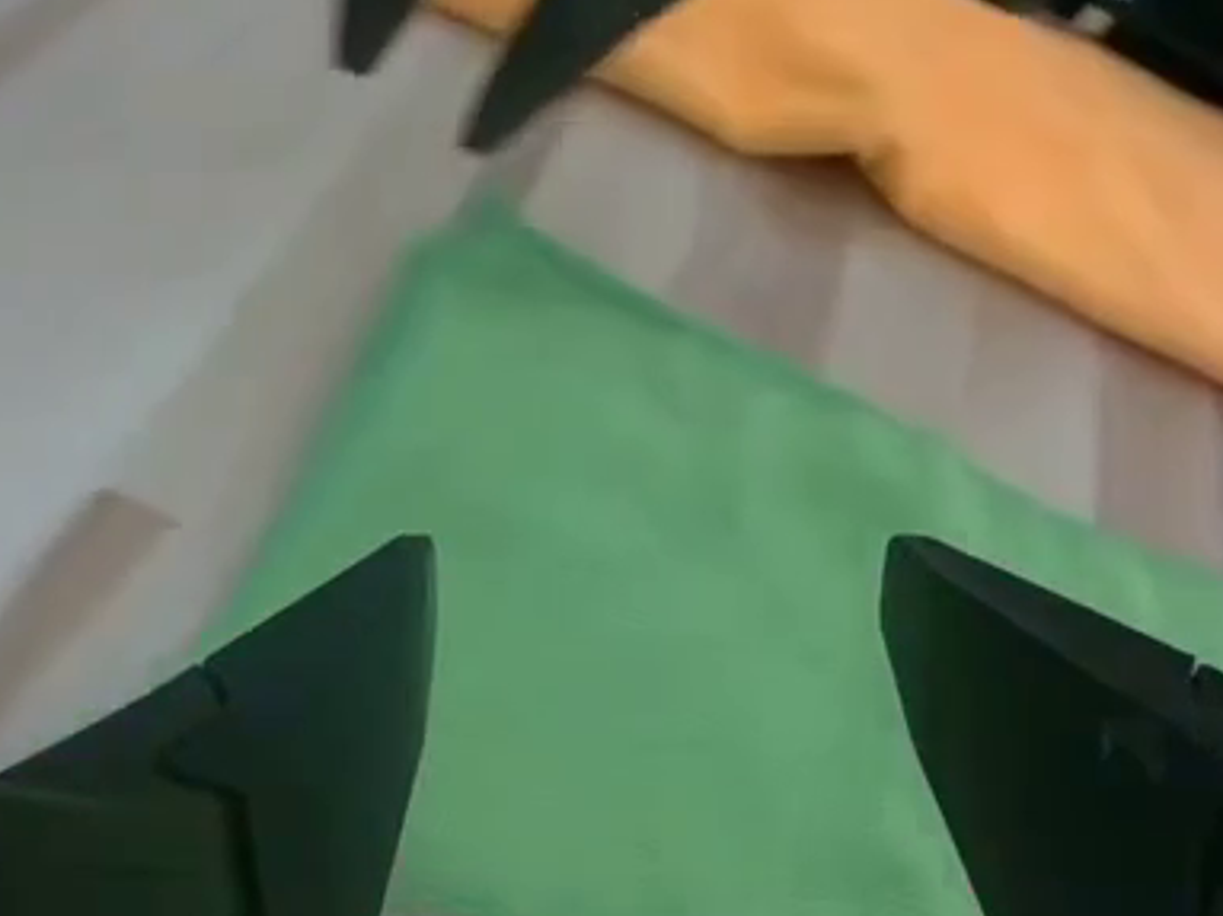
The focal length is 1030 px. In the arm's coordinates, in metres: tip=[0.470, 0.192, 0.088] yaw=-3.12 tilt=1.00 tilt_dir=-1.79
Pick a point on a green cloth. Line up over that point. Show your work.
Green cloth: pixel (653, 611)
Where the gripper would land: (437, 784)
Offset right in the image ≈ 0.044 m
Offset up in the image ≈ 0.039 m
Image right, in the arm's axes = (cos(yaw), sin(yaw)) = (cos(-3.12), sin(-3.12)) = (-1.000, -0.022)
Image up, in the arm's axes = (-sin(yaw), cos(yaw)) = (0.022, -1.000)
Move = offset right * image right + offset up * image up = 0.044 * (-1.000, -0.022) + 0.039 * (0.022, -1.000) = (-0.043, -0.040) m
Goal = tip + move = (0.470, 0.192) + (-0.043, -0.040) = (0.427, 0.152) m
Distance to move = sqrt((-0.043)^2 + (-0.040)^2) = 0.059 m
Lined up to begin with (within 0.02 m)? 0.059 >= 0.02, so no
